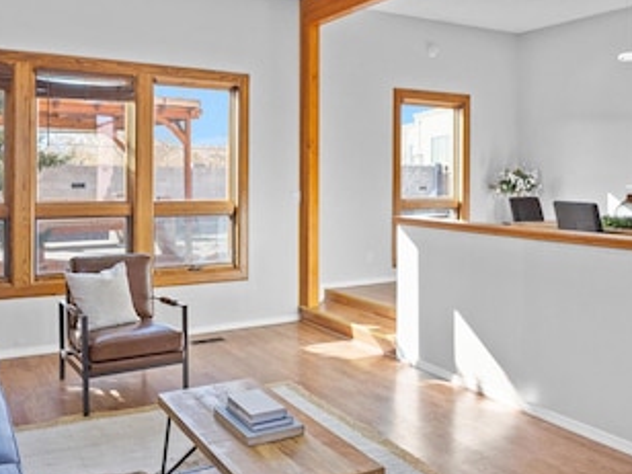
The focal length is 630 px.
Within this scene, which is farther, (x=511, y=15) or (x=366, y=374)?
(x=511, y=15)

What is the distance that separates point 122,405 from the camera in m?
3.82

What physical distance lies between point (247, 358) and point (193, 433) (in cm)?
248

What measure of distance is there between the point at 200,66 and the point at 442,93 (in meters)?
3.07

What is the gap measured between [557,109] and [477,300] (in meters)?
4.07

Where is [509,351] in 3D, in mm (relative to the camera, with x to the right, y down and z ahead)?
(1162, 687, 4073)

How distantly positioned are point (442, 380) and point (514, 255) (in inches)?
41.0

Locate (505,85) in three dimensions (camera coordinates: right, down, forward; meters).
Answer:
(2.26, -1.85, 7.76)

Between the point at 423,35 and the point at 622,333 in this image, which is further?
the point at 423,35

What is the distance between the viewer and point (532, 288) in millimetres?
3929

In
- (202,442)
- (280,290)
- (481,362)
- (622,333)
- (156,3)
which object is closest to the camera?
(202,442)

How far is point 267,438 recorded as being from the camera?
7.65ft

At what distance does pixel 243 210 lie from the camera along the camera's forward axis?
570 cm

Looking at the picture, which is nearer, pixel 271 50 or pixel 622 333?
pixel 622 333

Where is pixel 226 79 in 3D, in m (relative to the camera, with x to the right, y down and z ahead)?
(-0.80, -1.41, 5.46)

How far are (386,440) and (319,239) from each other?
301 cm

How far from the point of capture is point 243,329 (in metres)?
5.71

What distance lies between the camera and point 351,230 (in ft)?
21.7

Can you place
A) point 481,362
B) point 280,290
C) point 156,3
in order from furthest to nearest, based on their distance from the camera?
point 280,290
point 156,3
point 481,362

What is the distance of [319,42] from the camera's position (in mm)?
5938

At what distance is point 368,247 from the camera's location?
6747 millimetres

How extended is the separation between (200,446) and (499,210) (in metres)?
6.24

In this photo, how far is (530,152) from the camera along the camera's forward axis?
781 centimetres
